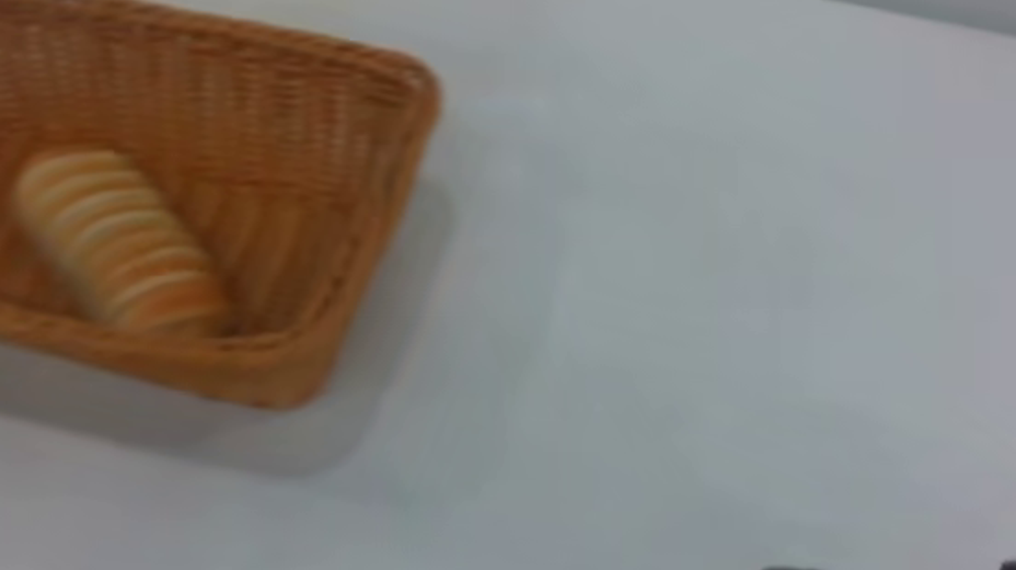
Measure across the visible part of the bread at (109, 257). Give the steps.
True size ≈ 5.9 cm
Edge pixels: (70, 286), (172, 213)
Size in the image = √((172 − 70)² + (286 − 213)²) = 125 px
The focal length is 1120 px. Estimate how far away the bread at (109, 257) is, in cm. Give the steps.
Distance = focal length × true size ÷ size in the image = 1120 × 5.9 ÷ 125 = 52.9 cm
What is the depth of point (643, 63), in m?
0.683
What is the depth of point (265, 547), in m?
0.498
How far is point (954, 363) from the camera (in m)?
0.561
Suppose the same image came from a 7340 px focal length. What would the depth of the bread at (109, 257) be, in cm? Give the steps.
Distance = focal length × true size ÷ size in the image = 7340 × 5.9 ÷ 125 = 346.4 cm
